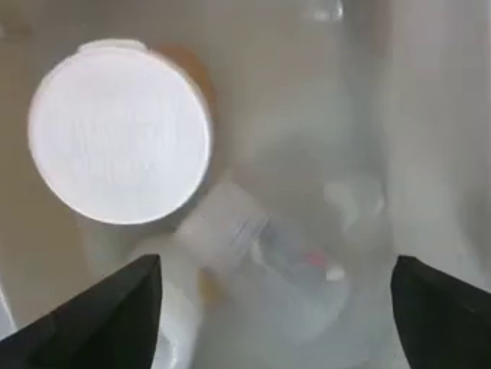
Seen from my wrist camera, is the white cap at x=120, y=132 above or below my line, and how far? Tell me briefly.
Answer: 1.1 inches up relative to the gripper axis.
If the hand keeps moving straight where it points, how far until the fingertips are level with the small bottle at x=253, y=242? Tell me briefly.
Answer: I'd say 3.3 inches.
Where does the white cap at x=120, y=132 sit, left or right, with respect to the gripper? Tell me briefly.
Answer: Easy: left.
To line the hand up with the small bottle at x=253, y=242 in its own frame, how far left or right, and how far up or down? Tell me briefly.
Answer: Shift 0.1 inches to the left and 1.2 inches down.
